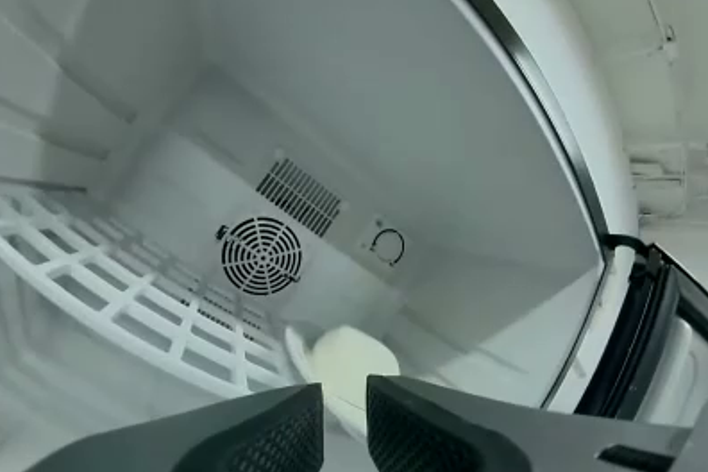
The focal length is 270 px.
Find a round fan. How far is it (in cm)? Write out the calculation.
Pixel: (256, 256)
Opposite edges: (221, 266), (301, 246)
Size in the image = sqrt((301 - 221)^2 + (266 - 246)^2) = 82 px
Physical size: about 8.2 cm
Depth = focal length * physical size / size in the image = 270 * 8.2 / 82 = 27.0 cm
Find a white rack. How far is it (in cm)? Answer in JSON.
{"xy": [101, 279], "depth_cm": 10.7}
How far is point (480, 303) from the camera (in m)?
0.236
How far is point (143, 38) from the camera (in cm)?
12.5
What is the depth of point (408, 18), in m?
0.100
